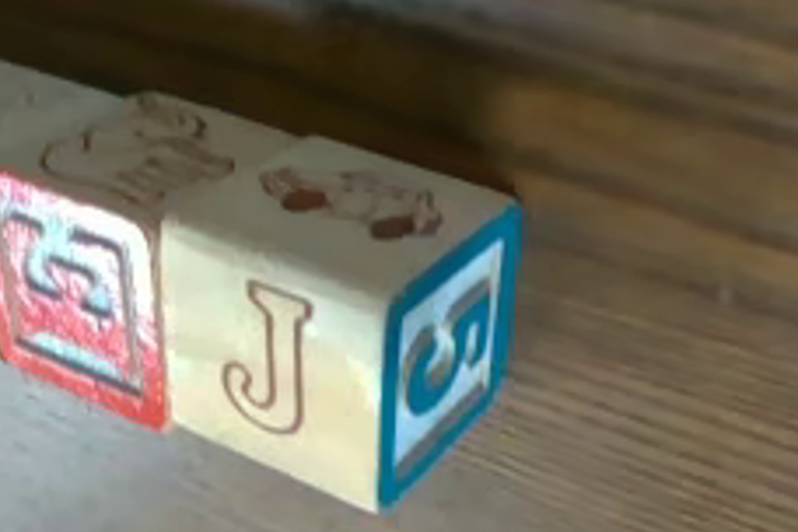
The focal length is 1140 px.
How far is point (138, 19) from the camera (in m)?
0.156
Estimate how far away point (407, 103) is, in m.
0.140
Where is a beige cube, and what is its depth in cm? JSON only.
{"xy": [341, 257], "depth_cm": 12.0}
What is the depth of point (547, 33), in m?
0.127
